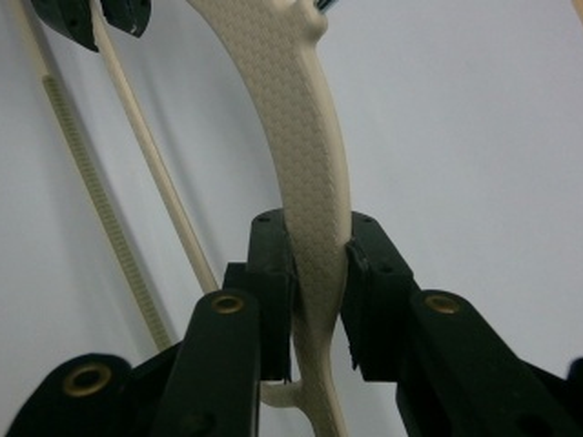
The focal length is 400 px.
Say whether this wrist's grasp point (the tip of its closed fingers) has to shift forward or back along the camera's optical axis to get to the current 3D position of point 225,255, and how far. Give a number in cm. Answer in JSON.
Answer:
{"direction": "forward", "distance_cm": 7.2}

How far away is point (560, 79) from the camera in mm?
306

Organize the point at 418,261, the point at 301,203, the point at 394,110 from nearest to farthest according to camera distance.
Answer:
the point at 301,203 < the point at 418,261 < the point at 394,110

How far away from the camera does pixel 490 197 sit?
25.0cm

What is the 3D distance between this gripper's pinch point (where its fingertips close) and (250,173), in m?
0.10

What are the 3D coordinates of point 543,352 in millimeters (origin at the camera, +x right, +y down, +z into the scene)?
(145, 77, 232)

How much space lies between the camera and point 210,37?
21.2cm

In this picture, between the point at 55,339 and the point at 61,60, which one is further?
the point at 61,60

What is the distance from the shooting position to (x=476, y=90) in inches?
10.70

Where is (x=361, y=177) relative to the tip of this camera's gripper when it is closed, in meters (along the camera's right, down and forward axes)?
(0.034, -0.029, 0.109)

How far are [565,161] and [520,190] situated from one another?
0.179 ft

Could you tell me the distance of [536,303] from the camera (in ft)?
0.79

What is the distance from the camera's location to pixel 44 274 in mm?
157

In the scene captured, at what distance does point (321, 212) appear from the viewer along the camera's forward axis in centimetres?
8.5

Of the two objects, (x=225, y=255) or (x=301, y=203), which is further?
(x=225, y=255)

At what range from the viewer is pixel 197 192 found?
18.8cm

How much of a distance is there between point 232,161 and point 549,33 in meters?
0.29

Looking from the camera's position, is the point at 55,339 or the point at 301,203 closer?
the point at 301,203

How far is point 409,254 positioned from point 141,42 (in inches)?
7.04

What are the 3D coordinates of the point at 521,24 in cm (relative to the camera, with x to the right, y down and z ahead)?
(17.6, -14.9, 30.8)

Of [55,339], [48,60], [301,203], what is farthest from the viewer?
[48,60]

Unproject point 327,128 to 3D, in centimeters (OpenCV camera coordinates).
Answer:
(0.7, -1.8, 7.9)

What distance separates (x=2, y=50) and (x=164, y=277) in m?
0.13

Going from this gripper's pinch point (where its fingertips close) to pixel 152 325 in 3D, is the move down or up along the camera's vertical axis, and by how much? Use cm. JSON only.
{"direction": "down", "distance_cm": 3.9}

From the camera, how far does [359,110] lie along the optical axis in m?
0.23

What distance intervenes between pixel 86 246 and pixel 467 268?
199 mm

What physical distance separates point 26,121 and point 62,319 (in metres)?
0.09
